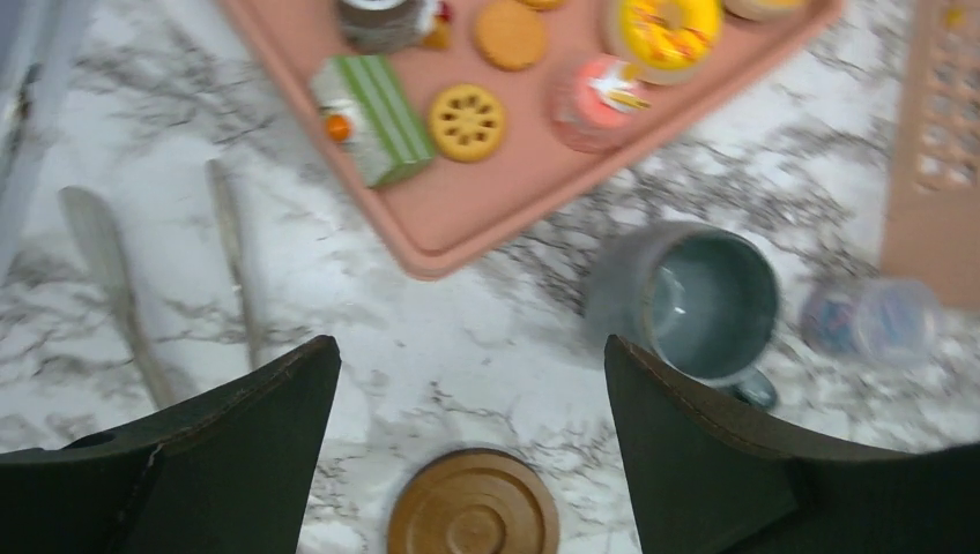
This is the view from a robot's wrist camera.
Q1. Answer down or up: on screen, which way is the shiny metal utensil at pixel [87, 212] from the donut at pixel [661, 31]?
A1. down

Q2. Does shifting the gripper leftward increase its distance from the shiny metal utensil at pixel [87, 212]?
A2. no

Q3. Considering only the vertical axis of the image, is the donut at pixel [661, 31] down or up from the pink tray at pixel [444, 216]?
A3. up

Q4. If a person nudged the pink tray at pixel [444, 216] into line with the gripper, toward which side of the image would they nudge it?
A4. right

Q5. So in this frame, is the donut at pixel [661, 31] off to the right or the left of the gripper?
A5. right

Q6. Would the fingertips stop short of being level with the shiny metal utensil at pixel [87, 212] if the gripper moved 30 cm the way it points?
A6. no

